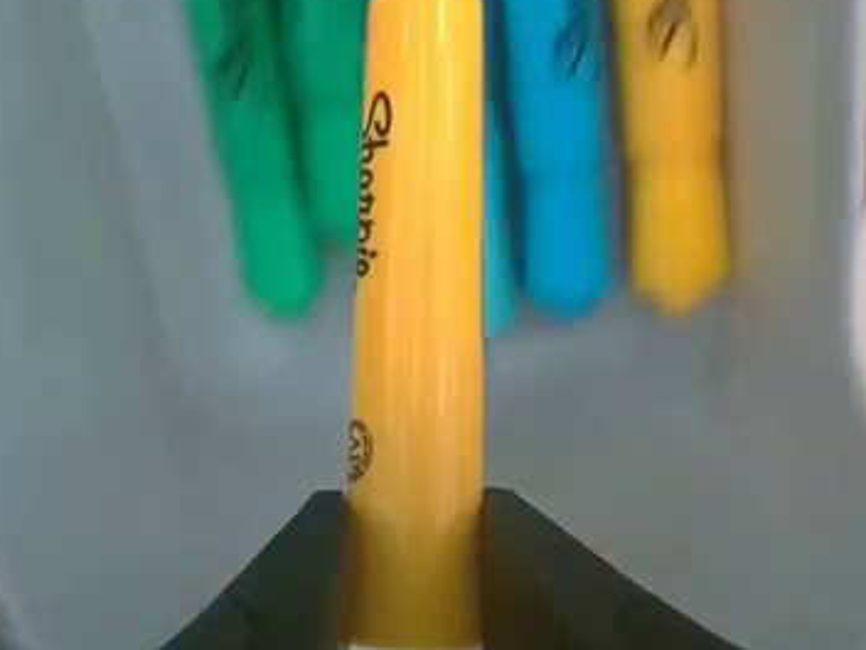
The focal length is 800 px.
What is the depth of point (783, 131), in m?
0.16
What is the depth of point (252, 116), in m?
0.17
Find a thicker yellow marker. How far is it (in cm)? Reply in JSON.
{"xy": [417, 432], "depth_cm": 10.0}
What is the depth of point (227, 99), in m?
0.17
